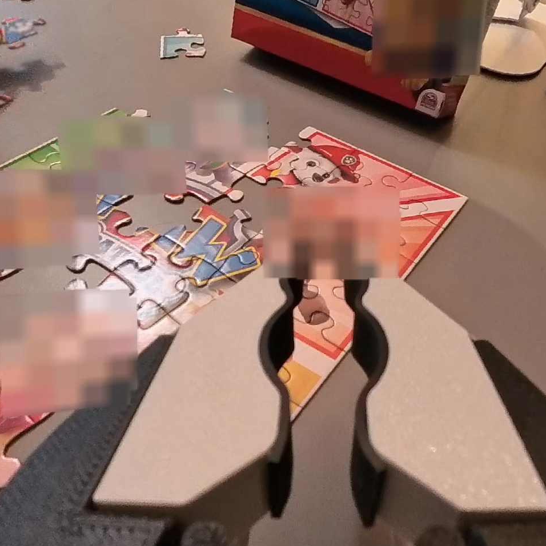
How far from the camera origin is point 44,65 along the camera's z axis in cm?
37.3

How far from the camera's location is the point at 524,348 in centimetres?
19.6

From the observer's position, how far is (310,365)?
0.196m

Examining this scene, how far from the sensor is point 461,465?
0.213 feet

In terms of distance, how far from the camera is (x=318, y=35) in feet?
1.064

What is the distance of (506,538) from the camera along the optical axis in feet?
0.182

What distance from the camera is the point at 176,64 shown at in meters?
0.374

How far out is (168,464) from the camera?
71 millimetres

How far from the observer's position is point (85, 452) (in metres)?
0.074

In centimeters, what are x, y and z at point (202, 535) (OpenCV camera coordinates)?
(-0.8, 3.4, 6.0)
